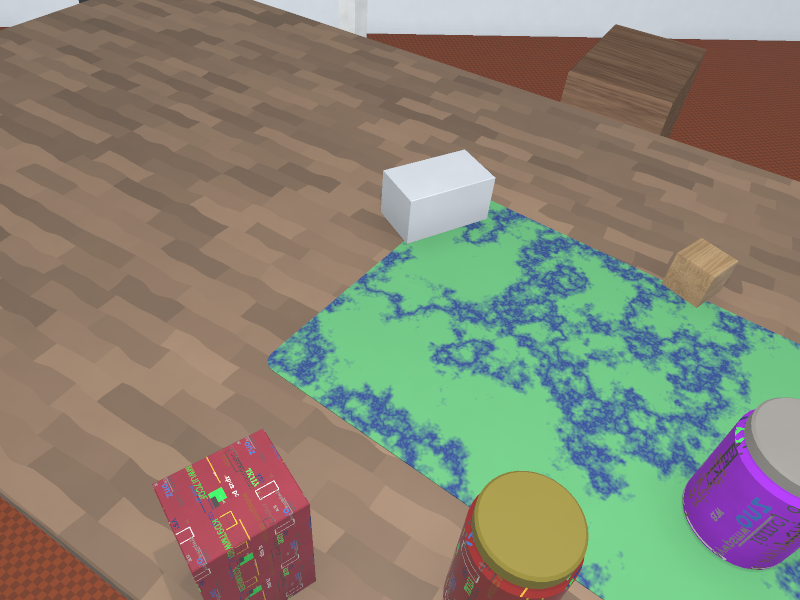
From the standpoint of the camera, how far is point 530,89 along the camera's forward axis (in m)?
2.752

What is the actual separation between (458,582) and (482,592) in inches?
1.34

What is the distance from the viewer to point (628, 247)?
0.783 meters

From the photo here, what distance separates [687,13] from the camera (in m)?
3.181

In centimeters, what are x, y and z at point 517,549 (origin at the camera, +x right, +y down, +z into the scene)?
(6.8, 14.5, 35.7)

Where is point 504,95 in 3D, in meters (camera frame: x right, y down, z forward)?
(0.178, -0.349, 1.046)

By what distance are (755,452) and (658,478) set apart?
0.127 meters

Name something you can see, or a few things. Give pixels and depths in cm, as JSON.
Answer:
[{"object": "jar", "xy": [519, 542], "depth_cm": 36.0}, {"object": "block", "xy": [699, 272], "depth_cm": 69.0}]

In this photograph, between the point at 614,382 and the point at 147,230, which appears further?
the point at 147,230

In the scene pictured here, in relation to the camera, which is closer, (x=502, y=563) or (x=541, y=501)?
(x=502, y=563)

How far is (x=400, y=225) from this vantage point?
755 mm

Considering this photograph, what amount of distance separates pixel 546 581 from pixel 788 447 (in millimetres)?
220

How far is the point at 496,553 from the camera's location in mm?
355

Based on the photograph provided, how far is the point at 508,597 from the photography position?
364 millimetres

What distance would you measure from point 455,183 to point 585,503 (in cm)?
39.0

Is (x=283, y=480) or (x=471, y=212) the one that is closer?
(x=283, y=480)

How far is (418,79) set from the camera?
1.066 m

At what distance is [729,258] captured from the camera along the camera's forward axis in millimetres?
702
